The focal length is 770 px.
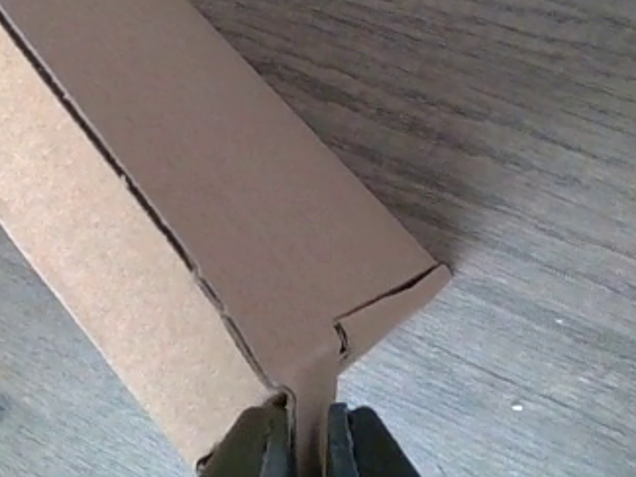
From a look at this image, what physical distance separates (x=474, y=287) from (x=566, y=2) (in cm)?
8.7

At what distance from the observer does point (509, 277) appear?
0.227 metres

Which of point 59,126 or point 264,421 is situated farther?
point 59,126

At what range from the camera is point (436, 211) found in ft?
0.763

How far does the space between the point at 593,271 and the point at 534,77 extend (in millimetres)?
58

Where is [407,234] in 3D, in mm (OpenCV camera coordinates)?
(27, -2, 231)

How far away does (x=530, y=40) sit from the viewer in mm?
221

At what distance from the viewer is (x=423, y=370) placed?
23.7 cm

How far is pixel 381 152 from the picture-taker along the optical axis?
0.775 feet

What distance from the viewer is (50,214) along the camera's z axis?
12.2 centimetres

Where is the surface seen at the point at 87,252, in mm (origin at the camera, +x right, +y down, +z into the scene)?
(-36, 2, 119)

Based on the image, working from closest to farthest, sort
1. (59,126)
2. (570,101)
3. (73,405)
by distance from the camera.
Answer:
(59,126), (570,101), (73,405)

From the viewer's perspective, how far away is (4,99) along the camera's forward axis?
0.404ft

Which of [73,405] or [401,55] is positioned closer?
[401,55]

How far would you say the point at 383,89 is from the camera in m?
0.235

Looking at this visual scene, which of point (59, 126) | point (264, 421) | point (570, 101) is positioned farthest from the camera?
point (570, 101)

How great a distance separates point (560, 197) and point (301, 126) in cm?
7.8

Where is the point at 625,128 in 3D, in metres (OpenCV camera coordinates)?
(0.086, -0.031, 0.215)

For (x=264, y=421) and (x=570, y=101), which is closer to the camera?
(x=264, y=421)

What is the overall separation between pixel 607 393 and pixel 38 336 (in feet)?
0.629

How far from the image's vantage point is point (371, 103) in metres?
0.236

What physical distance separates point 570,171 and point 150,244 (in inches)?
5.73

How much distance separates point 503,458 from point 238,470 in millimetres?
173
